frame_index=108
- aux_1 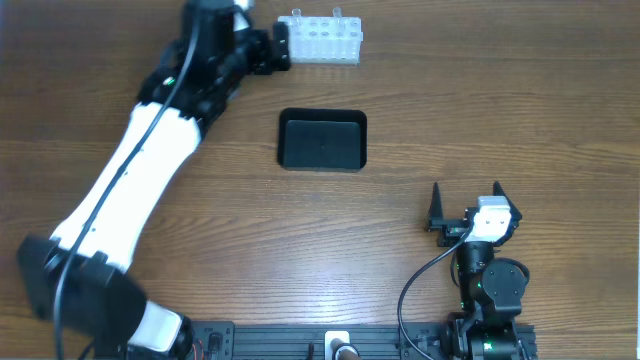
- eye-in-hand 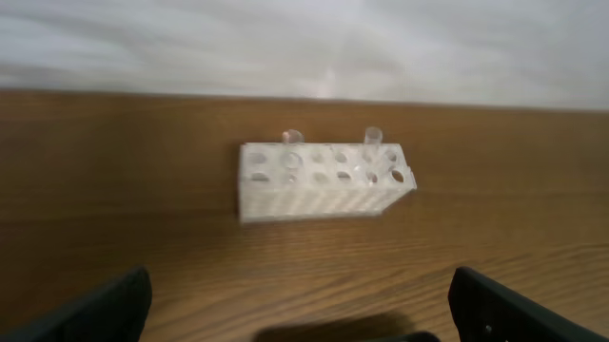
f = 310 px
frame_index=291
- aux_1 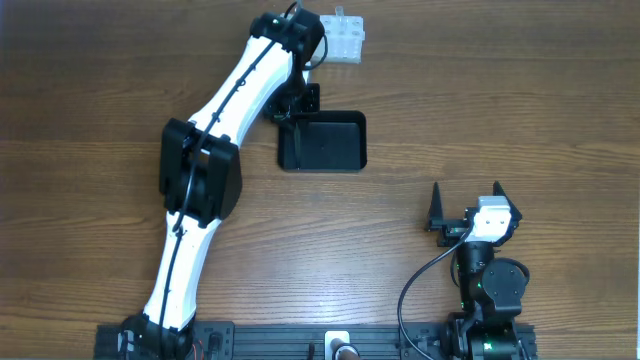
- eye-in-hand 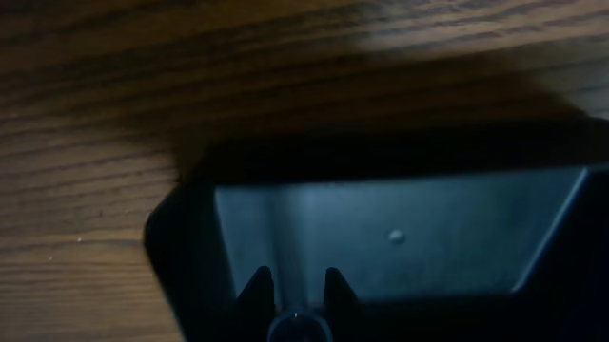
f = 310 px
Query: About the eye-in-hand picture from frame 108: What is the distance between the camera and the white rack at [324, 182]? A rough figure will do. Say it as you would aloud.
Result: three hundred twelve millimetres
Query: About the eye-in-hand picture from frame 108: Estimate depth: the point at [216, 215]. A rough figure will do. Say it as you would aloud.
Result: three hundred fifty-nine millimetres
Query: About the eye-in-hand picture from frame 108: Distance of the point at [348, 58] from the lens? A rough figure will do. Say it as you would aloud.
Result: four hundred twelve millimetres
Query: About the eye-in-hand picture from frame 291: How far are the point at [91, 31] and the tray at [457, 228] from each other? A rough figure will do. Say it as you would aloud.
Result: one hundred fifty-eight millimetres
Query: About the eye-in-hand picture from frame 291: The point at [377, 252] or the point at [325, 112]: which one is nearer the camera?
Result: the point at [325, 112]
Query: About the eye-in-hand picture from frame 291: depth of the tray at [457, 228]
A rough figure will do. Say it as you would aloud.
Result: one hundred thirty-eight millimetres
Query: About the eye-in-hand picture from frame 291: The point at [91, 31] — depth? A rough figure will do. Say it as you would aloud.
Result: ninety-three millimetres
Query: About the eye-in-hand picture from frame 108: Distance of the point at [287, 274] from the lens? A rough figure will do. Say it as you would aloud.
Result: three hundred forty-five millimetres
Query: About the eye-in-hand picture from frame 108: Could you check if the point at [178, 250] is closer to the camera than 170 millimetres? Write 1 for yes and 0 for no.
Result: 0
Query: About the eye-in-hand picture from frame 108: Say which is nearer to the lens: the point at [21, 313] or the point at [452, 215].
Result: the point at [21, 313]
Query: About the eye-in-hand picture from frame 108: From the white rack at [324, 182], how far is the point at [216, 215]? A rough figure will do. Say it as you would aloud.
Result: one hundred thirty-six millimetres
